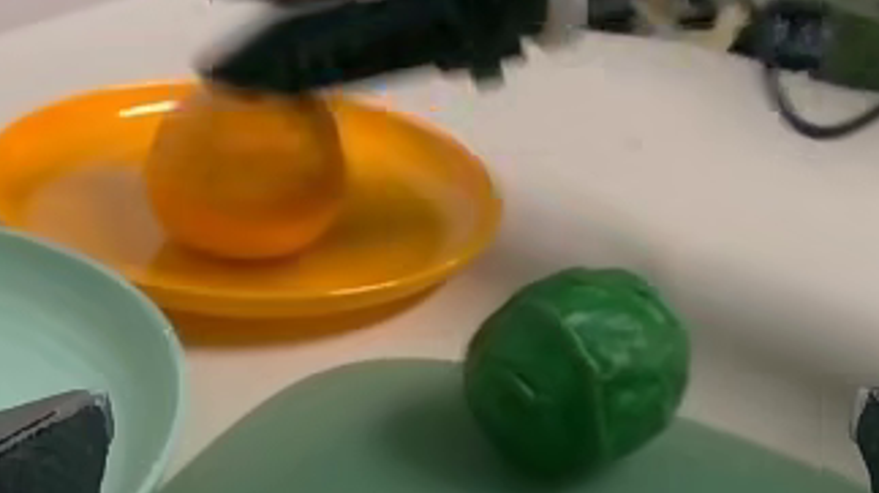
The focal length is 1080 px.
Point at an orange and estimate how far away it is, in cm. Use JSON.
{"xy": [249, 172], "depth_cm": 36.0}
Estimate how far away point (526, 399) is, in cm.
28.1
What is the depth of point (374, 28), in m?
0.331
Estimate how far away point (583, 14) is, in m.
0.330
